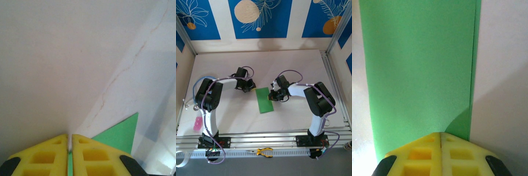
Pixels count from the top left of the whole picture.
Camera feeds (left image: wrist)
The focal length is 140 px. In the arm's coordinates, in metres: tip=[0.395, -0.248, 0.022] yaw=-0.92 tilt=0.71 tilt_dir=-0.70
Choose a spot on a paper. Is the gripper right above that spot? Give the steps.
Paper: pixel (120, 132)
Going straight down, the gripper lands at: (68, 139)
Offset right in the picture ~ 0.063 m
Offset up in the picture ~ -0.023 m, after correcting for the viewing angle (in raw pixels, the point is above the landing spot)
Picture right, in the arm's axes = (cos(yaw), sin(yaw)) = (cos(-0.92), sin(-0.92)) = (0.606, -0.796)
Picture up, in the arm's axes = (-sin(yaw), cos(yaw)) = (0.796, 0.606)
Move = offset right * picture right + offset up * picture up = 0.063 * (0.606, -0.796) + (-0.023) * (0.796, 0.606) = (0.020, -0.064) m
Target = tip + move = (0.395, -0.248) + (0.020, -0.064) = (0.415, -0.312) m
Distance to move = sqrt(0.020**2 + (-0.064)**2) = 0.067 m
Lined up (within 0.02 m)? 0.067 >= 0.02, so no
